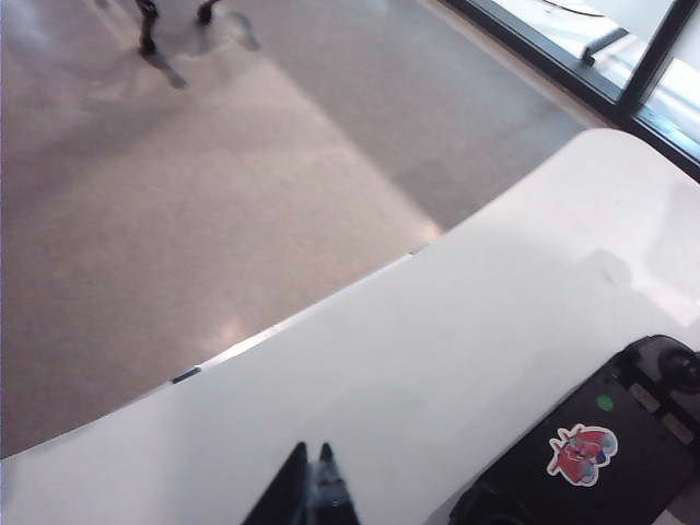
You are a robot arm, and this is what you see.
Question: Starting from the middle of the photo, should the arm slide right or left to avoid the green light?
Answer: left

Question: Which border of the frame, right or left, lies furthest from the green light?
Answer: left

